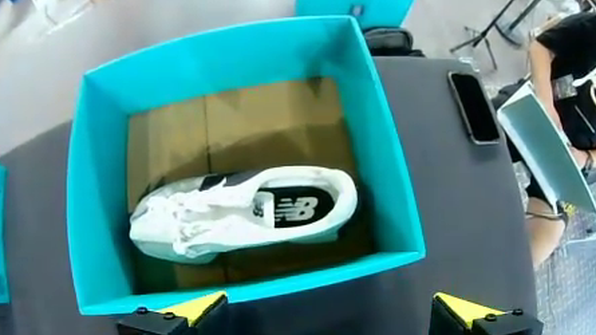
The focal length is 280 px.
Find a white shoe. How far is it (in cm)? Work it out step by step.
Position in the image: (247, 212)
Edge pixels: (238, 174), (248, 249)
Size in the image = √((248 - 238)² + (249 - 174)²) = 76 px
Actual size ≈ 8.0 cm
Distance = focal length · actual size / size in the image = 280 · 8.0 / 76 = 29.5 cm
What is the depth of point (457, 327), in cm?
8.2
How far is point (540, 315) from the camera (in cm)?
124.9
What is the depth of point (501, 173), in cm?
45.6
